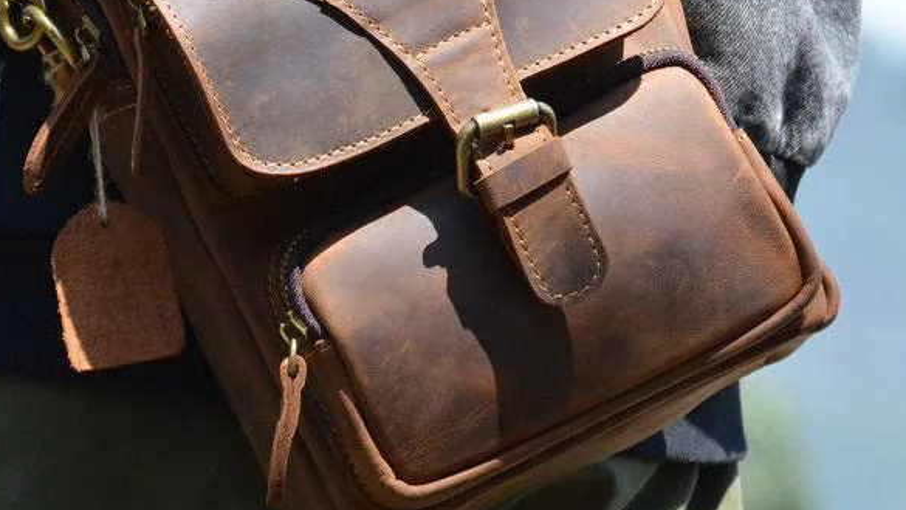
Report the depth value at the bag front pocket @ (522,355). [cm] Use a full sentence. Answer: The range from the camera to the bag front pocket @ (522,355) is 87.6 centimetres.
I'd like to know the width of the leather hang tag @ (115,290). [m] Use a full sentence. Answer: The span of the leather hang tag @ (115,290) from edge to edge is 0.033 metres.
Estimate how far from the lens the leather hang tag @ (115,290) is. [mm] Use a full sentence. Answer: The leather hang tag @ (115,290) sits 885 millimetres from the camera.
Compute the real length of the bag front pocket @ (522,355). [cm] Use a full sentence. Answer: Physically, the bag front pocket @ (522,355) is about 13.8 centimetres in length.
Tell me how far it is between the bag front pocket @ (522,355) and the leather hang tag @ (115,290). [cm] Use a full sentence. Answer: The segment joining the bag front pocket @ (522,355) and the leather hang tag @ (115,290) has a length of 11.8 centimetres.
